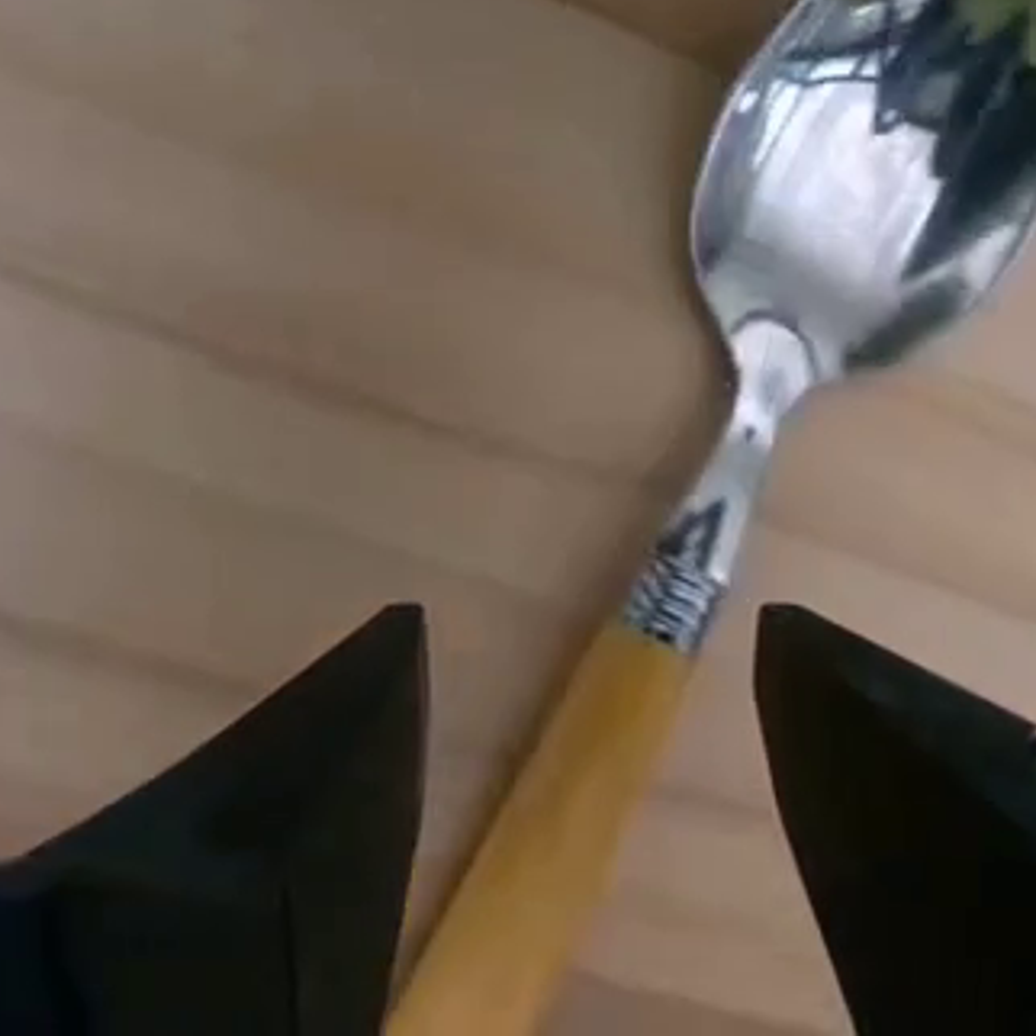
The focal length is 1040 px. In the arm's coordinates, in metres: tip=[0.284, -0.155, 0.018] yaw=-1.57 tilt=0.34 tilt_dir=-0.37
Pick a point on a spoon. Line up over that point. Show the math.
Spoon: pixel (860, 194)
Going straight down, the gripper lands at: (563, 593)
Offset right in the image ≈ 0.035 m
Offset up in the image ≈ 0.051 m
Image right, in the arm's axes = (cos(yaw), sin(yaw)) = (cos(-1.57), sin(-1.57)) = (0.001, -1.000)
Image up, in the arm's axes = (-sin(yaw), cos(yaw)) = (1.000, 0.001)
Move = offset right × image right + offset up × image up = 0.035 × (0.001, -1.000) + 0.051 × (1.000, 0.001) = (0.051, -0.035) m
Target = tip + move = (0.284, -0.155) + (0.051, -0.035) = (0.335, -0.190) m
Length of the move = √(0.051² + (-0.035)²) = 0.062 m
Lined up before the move (within 0.02 m)? 0.062 ≥ 0.02, so no
